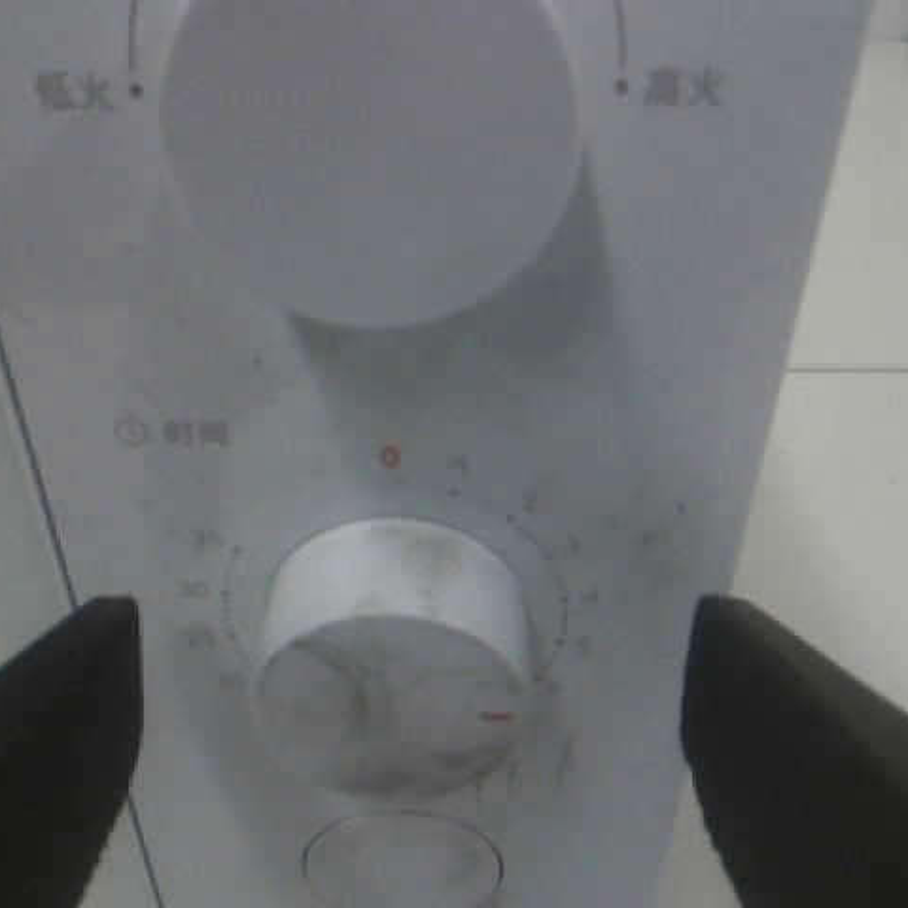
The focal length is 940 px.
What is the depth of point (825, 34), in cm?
9.2
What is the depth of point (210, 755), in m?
0.153
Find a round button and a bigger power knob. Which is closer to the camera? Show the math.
Round button: pixel (403, 863), depth ≈ 16.8 cm
Bigger power knob: pixel (371, 150), depth ≈ 8.2 cm
Compare the depths: 8.2 < 16.8
Answer: bigger power knob
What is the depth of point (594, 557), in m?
0.127
